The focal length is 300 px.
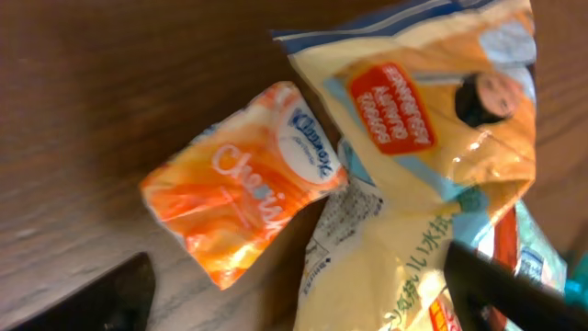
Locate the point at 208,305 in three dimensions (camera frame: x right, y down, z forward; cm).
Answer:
(-4.0, 6.8, 14.2)

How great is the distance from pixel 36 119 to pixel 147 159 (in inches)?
1.56

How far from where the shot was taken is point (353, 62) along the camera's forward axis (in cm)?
8.8

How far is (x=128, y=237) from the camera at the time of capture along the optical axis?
12.4cm

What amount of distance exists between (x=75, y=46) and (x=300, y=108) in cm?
8.8

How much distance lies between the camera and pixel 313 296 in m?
0.130

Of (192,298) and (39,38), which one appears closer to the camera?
(39,38)

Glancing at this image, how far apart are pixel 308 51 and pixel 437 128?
0.146 feet

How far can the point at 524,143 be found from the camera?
0.083 m

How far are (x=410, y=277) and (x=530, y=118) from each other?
0.201ft

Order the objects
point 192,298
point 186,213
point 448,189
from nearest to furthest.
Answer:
point 448,189, point 186,213, point 192,298

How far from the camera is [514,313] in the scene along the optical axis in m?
0.066

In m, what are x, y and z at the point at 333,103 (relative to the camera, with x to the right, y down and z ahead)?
(0.013, -0.019, 0.095)

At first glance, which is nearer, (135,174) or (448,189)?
(448,189)

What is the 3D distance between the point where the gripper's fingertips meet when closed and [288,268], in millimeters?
65

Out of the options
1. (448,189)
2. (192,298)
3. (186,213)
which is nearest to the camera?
(448,189)

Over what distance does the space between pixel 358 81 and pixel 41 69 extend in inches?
4.41

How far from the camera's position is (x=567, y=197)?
26.0 centimetres

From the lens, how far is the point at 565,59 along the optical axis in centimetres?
23.3

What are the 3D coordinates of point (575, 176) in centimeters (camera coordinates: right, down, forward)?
(25.1, 1.1, 26.1)

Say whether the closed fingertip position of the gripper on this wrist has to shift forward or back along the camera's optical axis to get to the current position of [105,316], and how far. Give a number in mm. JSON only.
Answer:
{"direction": "back", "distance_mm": 22}

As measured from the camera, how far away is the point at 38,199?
11.1 cm

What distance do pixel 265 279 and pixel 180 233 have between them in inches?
2.32

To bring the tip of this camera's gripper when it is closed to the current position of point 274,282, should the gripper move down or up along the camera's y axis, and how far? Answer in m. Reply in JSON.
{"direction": "down", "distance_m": 0.027}

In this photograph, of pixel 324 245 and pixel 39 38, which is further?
pixel 324 245

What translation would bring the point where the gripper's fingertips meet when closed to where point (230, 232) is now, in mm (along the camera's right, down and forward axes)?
(-23, -9, 21)

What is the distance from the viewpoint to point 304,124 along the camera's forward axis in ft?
0.416
